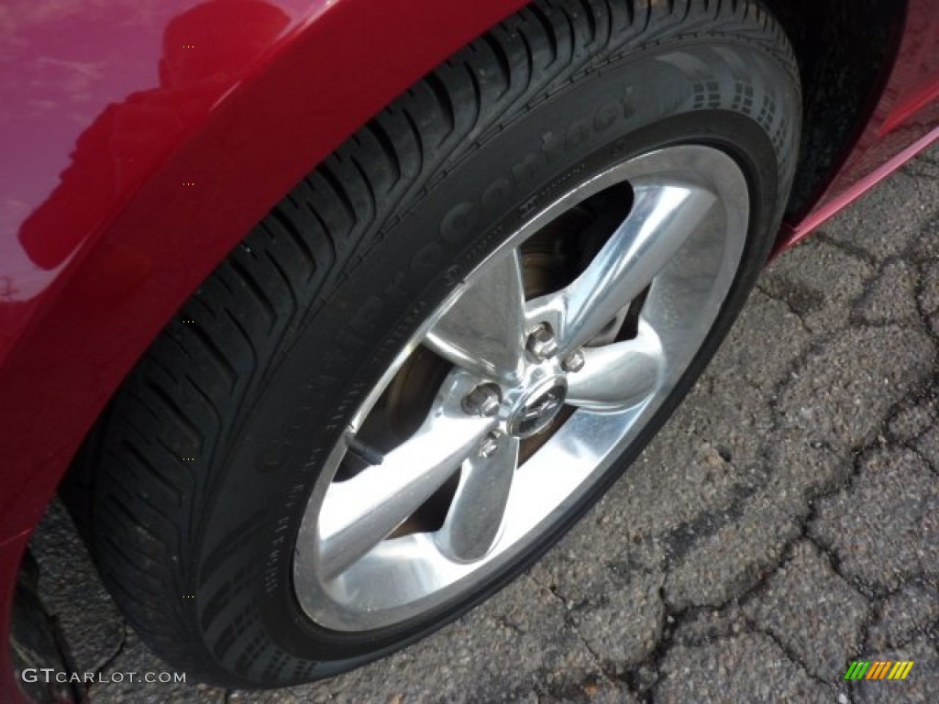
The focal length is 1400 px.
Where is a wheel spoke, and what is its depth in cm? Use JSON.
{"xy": [397, 482], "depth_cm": 106.8}
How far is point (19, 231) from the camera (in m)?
0.74
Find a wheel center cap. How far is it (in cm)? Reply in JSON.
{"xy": [537, 406], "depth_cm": 113.1}
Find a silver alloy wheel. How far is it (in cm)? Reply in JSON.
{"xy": [526, 396], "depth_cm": 111.0}
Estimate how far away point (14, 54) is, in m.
0.73
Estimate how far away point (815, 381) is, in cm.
144.1
